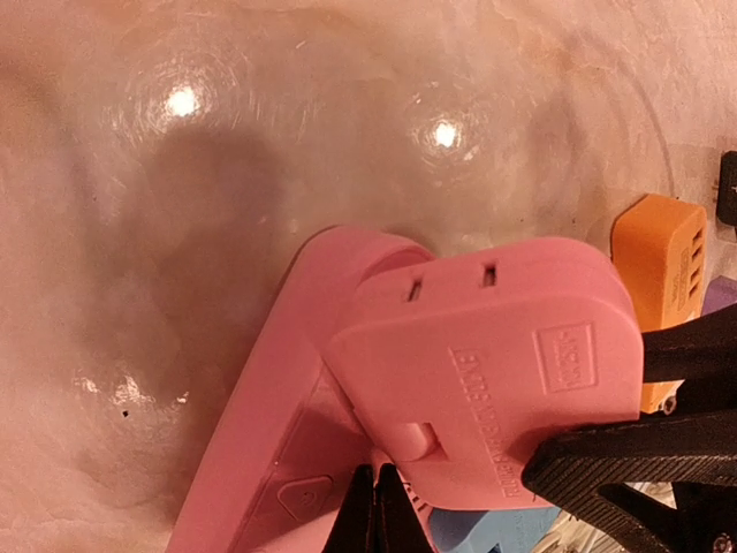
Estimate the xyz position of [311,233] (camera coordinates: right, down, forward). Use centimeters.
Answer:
(-1.6, -1.2, 11.1)

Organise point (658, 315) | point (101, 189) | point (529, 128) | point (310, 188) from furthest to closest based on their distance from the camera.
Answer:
point (658, 315), point (529, 128), point (310, 188), point (101, 189)

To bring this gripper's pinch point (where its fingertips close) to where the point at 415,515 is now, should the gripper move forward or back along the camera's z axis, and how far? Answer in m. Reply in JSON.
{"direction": "back", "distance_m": 0.026}

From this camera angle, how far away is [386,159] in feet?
0.37

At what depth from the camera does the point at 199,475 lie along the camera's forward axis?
0.296 ft

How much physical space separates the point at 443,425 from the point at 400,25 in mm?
106

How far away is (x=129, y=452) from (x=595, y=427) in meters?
0.13

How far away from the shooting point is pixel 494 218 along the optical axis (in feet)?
0.45

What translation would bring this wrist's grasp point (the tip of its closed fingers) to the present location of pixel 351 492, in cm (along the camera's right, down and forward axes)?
(-0.5, -0.5, -1.7)

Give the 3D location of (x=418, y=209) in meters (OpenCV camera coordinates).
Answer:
(0.015, -0.021, 0.123)

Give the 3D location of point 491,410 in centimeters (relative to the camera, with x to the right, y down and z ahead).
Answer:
(2.3, 2.5, 7.1)

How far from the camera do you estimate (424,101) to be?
113 millimetres

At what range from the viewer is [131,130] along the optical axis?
8.4 centimetres

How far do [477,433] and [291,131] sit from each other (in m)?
0.09

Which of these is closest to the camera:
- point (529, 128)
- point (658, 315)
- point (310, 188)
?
point (310, 188)

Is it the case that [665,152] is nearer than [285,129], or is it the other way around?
[285,129]

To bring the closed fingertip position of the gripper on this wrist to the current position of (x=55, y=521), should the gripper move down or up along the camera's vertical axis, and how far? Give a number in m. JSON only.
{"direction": "down", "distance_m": 0.038}

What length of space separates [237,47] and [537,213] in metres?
0.12

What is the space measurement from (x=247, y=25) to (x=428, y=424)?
0.10 m

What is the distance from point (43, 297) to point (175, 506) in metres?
0.08

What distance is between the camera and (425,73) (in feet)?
0.36

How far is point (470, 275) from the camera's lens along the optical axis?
0.221 ft

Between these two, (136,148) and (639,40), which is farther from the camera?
(639,40)

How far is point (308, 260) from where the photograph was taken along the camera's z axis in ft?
0.34

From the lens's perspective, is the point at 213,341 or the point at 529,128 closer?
the point at 213,341

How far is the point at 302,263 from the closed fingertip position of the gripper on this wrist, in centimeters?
5.8

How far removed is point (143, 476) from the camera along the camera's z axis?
10.8 cm
